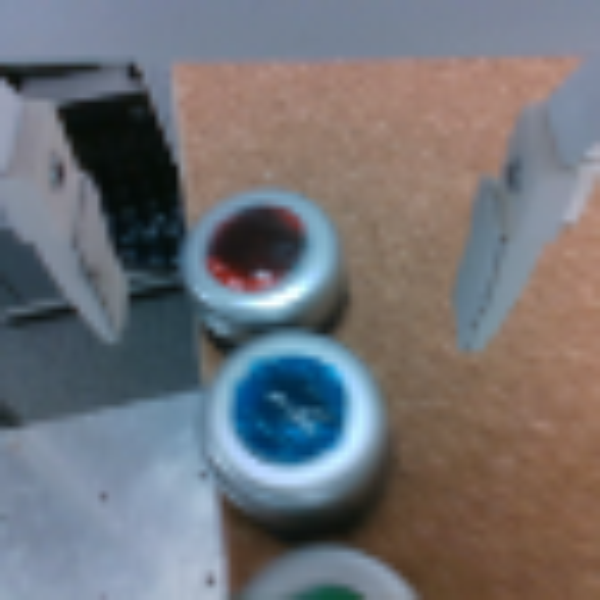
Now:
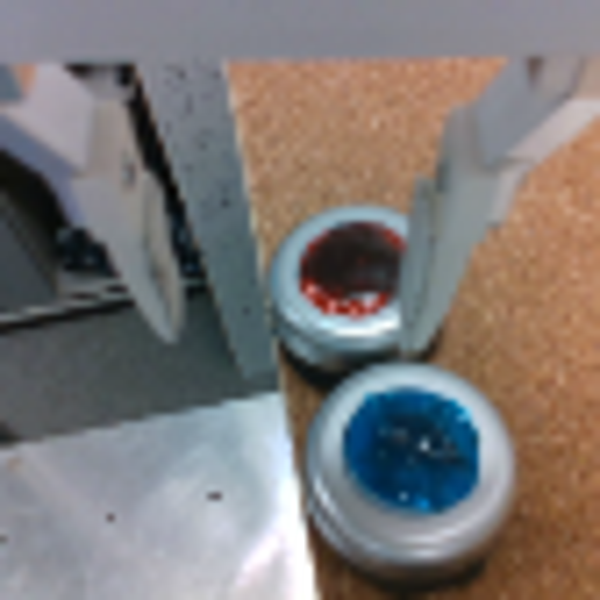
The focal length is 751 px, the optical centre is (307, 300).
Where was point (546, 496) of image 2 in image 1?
[428, 449]
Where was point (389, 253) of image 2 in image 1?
[289, 234]
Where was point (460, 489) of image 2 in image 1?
[325, 439]
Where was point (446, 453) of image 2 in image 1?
[316, 409]
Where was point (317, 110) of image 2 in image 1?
[250, 102]
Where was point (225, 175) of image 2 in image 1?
hidden
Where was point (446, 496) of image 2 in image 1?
[314, 446]
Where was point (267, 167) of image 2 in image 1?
[201, 157]
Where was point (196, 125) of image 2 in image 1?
hidden
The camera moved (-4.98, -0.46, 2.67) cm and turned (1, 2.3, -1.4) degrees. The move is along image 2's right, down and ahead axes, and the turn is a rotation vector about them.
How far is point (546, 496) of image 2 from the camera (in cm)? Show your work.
In image 1: (428, 449)
Lens distortion: small
Corrected for the turn = (428, 449) rotated by (-1, -2.3, 1.4) degrees = (394, 464)
Parallax in x = 394 − 546 = -152 px
Pixels from centre = 394 − 307 = 87 px
Depth = (focal length × move right − pixels from centre × move ahead) ÷ parallax = (751 × (-4.98) − 87 × 2.67) ÷ (-152) = (-3739.98 − 232.29) ÷ (-152) = -3972.27 ÷ (-152) = 26.1 cm
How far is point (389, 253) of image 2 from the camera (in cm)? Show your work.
In image 1: (289, 234)
Lens distortion: small
Corrected for the turn = (289, 234) rotated by (-1, -2.3, 1.4) degrees = (260, 246)
Parallax in x = 260 − 389 = -129 px
Pixels from centre = 260 − 307 = -47 px
Depth = (focal length × move right − pixels from centre × move ahead) ÷ parallax = (751 × (-4.98) − (-47) × 2.67) ÷ (-129) = (-3739.98 − (-125.49)) ÷ (-129) = -3614.49 ÷ (-129) = 28.0 cm
